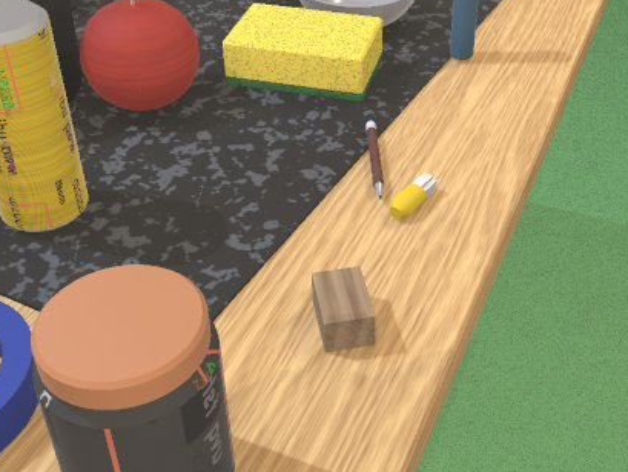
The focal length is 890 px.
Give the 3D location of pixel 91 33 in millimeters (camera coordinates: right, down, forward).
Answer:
(-154, -141, 624)

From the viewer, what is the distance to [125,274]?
14.82 inches

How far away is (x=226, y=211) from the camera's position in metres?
0.572

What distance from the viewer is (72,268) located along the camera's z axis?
535 mm

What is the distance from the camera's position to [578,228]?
1.595 meters

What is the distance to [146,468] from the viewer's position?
0.359 m

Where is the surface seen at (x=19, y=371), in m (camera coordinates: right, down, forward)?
(-0.141, 0.064, 0.446)

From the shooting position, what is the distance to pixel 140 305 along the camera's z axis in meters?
0.362

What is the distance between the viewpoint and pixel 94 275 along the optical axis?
0.376 m

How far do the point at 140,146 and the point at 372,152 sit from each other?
16.2cm

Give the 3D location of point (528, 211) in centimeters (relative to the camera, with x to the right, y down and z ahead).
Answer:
(39.8, -4.5, 163.7)

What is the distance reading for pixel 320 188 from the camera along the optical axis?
1.929ft

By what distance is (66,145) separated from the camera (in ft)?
1.760
